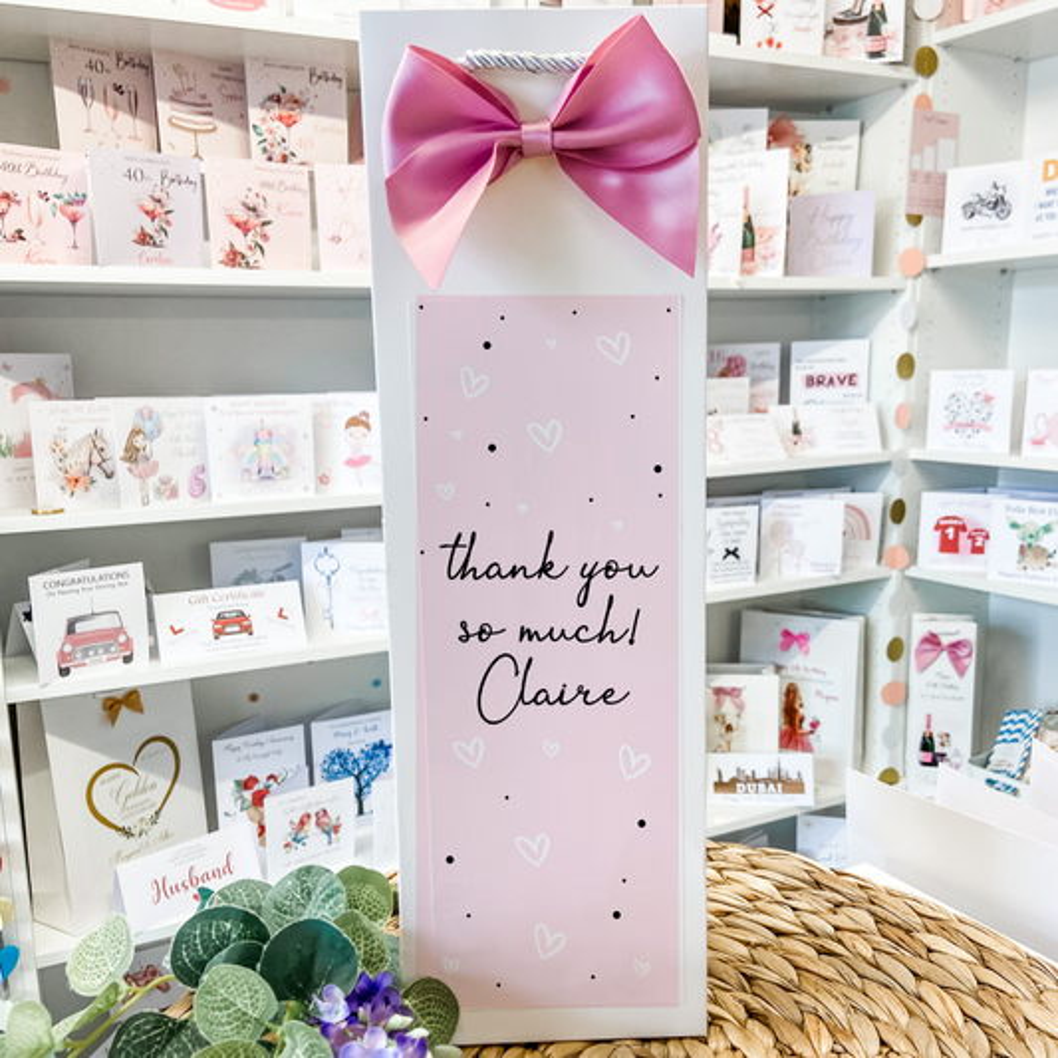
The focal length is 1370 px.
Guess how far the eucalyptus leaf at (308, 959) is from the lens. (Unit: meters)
0.482 meters
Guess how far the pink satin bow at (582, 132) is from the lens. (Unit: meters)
0.508 meters
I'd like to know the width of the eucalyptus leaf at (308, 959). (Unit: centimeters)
3.5 centimeters
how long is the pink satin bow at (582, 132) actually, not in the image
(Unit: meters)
0.117 meters
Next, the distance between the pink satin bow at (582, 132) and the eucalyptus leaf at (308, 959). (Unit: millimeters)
316 millimeters
